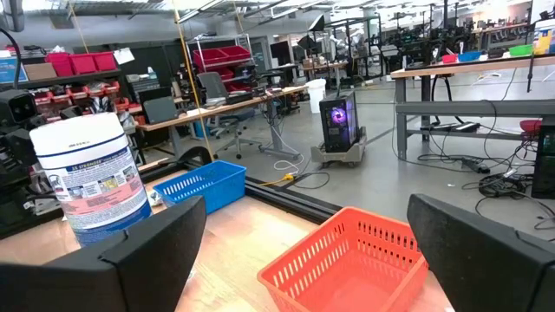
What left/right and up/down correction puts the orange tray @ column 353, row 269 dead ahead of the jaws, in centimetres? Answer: 7.6 centimeters right / 18.4 centimeters down
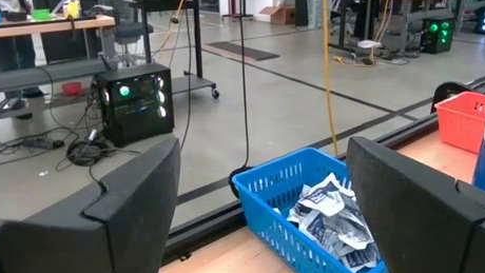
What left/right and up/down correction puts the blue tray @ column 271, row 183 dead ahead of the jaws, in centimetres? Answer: 3.2 centimeters right / 15.8 centimeters down
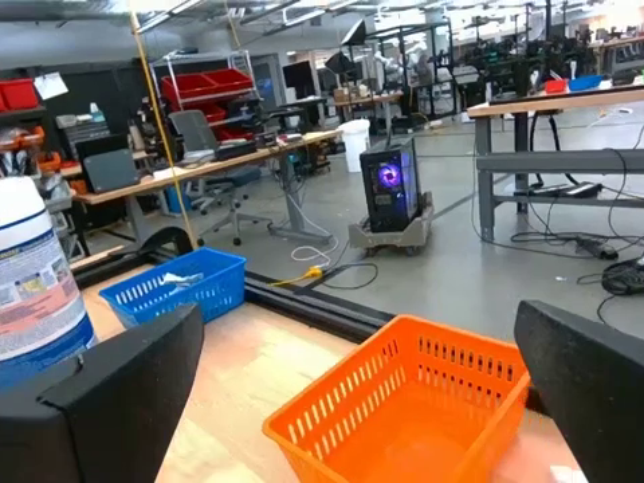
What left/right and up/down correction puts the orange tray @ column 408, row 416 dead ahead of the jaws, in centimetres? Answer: 5.6 centimeters right / 17.6 centimeters down
